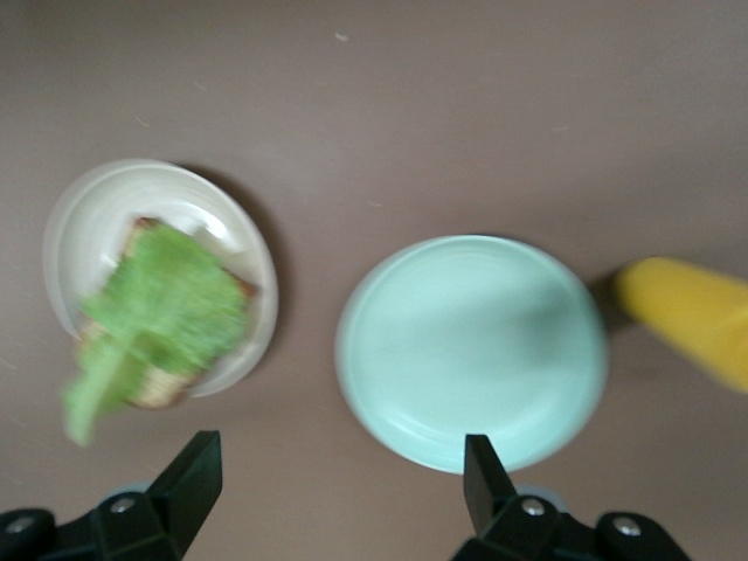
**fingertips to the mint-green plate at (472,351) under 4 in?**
No

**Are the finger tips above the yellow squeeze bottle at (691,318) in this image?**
No

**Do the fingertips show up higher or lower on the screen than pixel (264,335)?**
Lower

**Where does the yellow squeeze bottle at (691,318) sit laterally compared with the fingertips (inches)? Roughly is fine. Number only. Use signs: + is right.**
7

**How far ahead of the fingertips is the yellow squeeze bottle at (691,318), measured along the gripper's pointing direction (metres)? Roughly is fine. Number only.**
0.08

